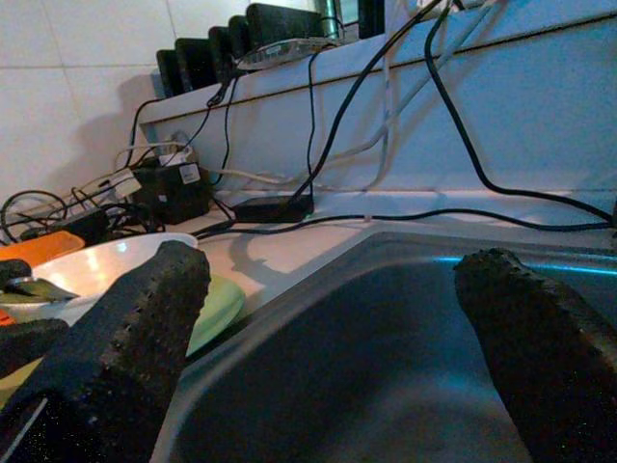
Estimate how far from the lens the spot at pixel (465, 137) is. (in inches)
15.0 inches
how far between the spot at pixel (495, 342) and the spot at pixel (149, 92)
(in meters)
0.969 meters
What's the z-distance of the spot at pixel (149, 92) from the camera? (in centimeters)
89.7 centimeters
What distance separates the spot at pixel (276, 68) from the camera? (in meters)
0.572 meters
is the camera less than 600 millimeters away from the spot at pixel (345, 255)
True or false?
true
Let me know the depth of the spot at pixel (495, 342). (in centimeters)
8.8 centimeters
